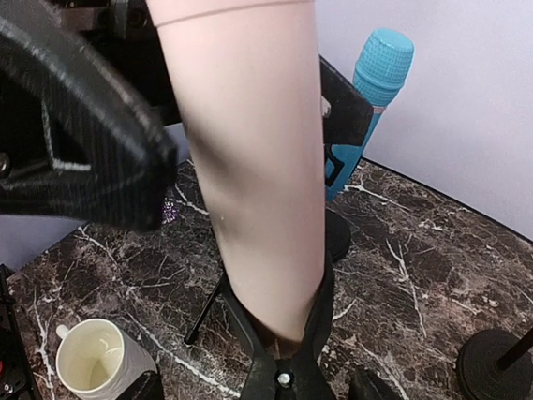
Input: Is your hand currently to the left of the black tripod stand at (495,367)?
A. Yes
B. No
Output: A
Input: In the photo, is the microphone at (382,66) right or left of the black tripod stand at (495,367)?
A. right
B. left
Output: B
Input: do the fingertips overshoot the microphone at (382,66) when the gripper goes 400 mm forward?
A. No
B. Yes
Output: B
